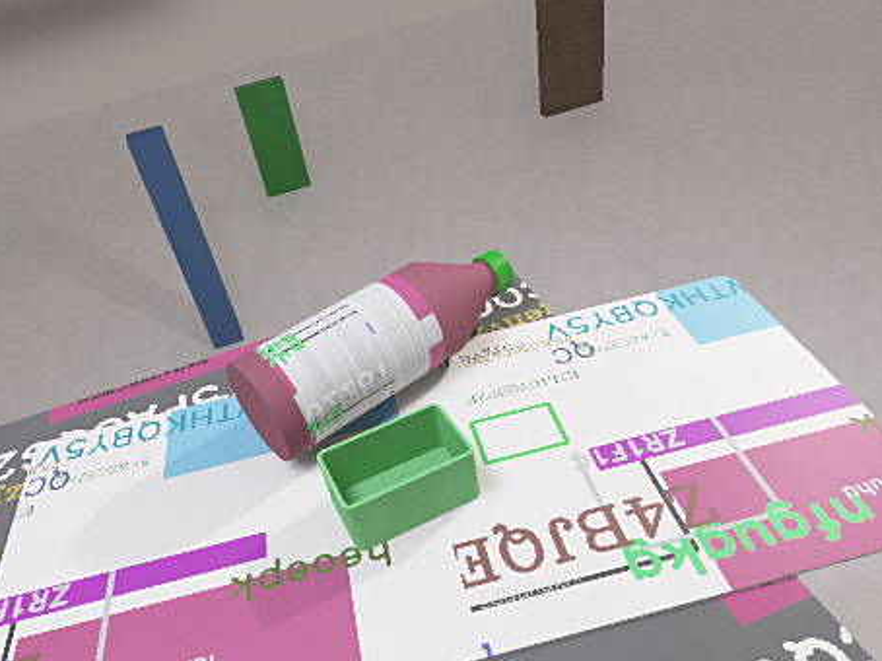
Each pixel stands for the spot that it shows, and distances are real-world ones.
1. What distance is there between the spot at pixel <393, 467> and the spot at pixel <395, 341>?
around 7cm
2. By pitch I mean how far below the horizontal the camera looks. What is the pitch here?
around 36 deg
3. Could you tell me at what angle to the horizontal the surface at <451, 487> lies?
around 90 deg
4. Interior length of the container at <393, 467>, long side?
around 7cm
